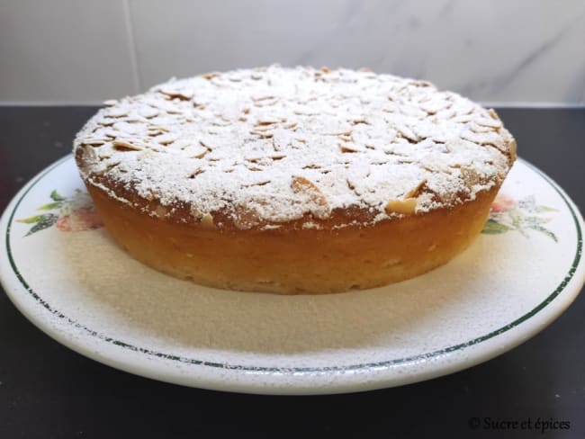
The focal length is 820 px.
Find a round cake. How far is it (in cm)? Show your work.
Location: (293, 177)
Endpoints: (81, 174), (506, 174)
Size in pixels = 506 - 81 = 425 px
True size ≈ 21.3 cm
Distance from the camera = focal length · true size / size in pixels = 820 · 21.3 / 425 = 41.1 cm
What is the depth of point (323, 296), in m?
0.40
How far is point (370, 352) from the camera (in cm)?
35.9
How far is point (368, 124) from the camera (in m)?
0.46
